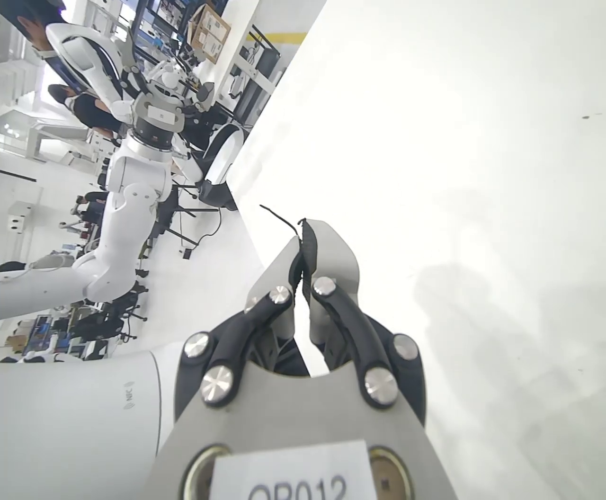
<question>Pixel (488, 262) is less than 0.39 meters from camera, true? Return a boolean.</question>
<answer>true</answer>
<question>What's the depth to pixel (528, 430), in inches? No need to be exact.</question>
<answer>It's roughly 6 inches from the lens.</answer>
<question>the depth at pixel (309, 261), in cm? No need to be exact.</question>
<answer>Looks like 11 centimeters.</answer>
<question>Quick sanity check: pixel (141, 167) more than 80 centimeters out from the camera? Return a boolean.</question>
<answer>false</answer>
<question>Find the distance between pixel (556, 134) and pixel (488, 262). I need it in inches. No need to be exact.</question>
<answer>The distance is about 5 inches.</answer>
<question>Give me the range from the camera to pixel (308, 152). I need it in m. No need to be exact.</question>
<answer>It's 0.40 meters away.</answer>
